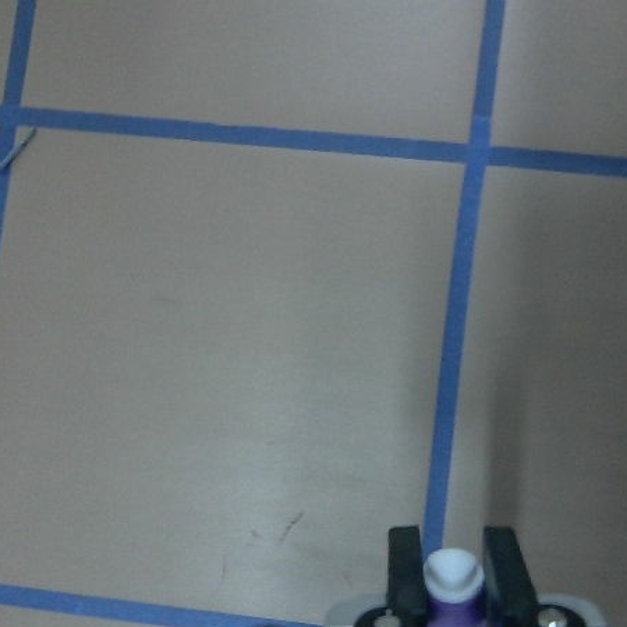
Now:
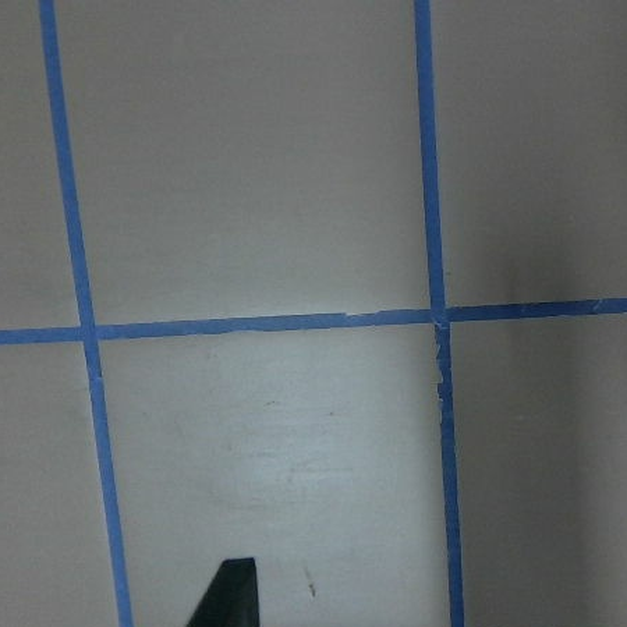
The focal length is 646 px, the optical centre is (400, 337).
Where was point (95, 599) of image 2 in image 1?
out of view
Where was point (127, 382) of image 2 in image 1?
out of view
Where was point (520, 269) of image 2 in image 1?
out of view
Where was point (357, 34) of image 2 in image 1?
out of view
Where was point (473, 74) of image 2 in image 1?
out of view
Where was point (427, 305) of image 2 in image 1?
out of view
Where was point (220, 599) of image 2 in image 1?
on the gripper
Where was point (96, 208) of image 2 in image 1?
[474, 478]
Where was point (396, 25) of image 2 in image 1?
out of view
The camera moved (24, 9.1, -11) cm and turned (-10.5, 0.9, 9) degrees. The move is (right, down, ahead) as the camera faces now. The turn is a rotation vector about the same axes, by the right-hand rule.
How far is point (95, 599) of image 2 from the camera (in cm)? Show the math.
Match in image 1: out of view, so can't triangulate
Depth ≈ 47.1 cm
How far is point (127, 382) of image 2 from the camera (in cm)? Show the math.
Match in image 1: out of view, so can't triangulate
Depth ≈ 44.8 cm
